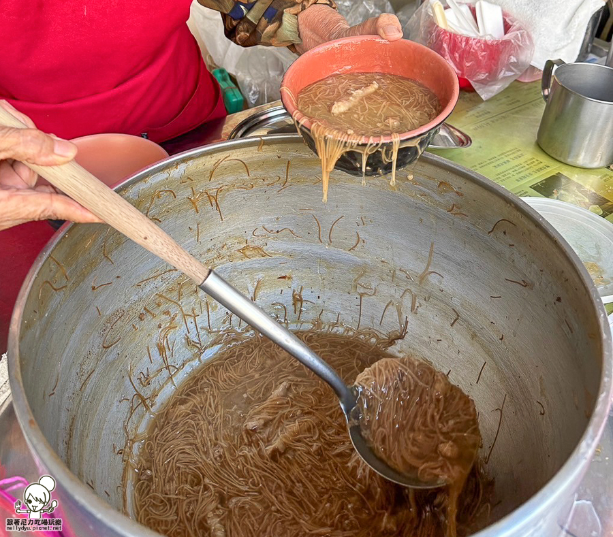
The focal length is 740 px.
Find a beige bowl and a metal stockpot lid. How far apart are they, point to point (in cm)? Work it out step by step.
Beige bowl: at (115, 155), depth: about 70.8 cm
Metal stockpot lid: at (287, 126), depth: about 76.6 cm
Offset across the image: about 16.7 cm
Depth offset = 76.6 - 70.8 = 5.8 cm
Distance = sqrt(offset across the image^2 + depth offset^2) = sqrt(16.7^2 + 5.8^2) = 17.7 cm
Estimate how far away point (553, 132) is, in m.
0.862
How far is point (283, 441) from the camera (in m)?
0.733
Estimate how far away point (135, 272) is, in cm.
72.0
